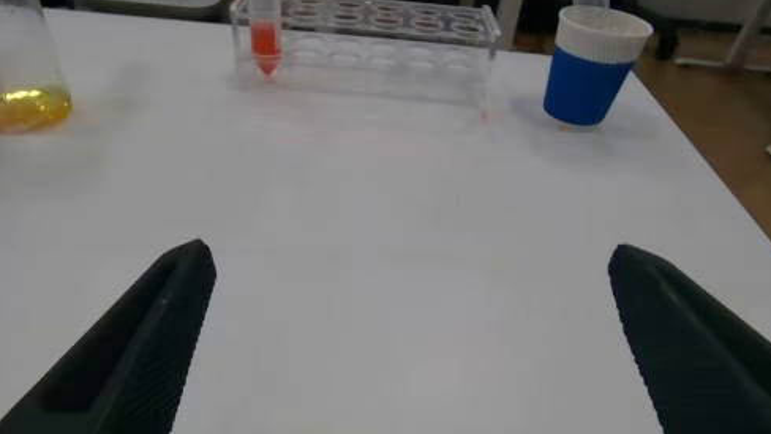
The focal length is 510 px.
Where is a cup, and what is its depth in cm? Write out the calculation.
Location: (604, 33)
Endpoints: (553, 60), (627, 73)
Apparent span = sqrt((627 - 553)**2 + (73 - 60)**2) = 75 px
Physical span ~ 6.4 cm
Depth = focal length * physical span / apparent span = 510 * 6.4 / 75 = 43.5 cm
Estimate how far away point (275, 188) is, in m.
0.380
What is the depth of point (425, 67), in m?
0.475
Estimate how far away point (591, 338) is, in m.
0.299
